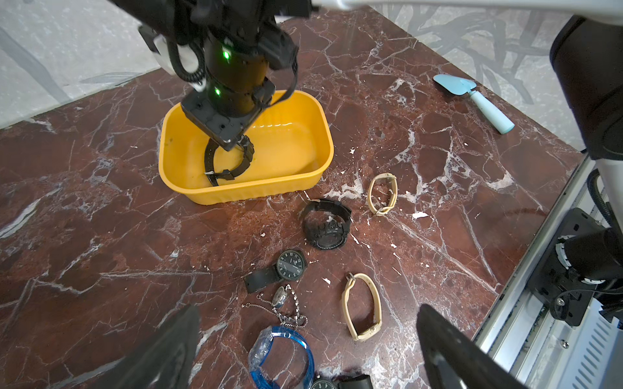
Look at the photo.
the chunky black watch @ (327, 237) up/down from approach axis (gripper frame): 3.9in down
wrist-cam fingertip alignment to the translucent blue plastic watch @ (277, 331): 1.5in left; 6.4in down
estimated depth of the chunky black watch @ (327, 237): 11.9in
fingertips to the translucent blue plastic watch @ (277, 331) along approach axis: 3.8in
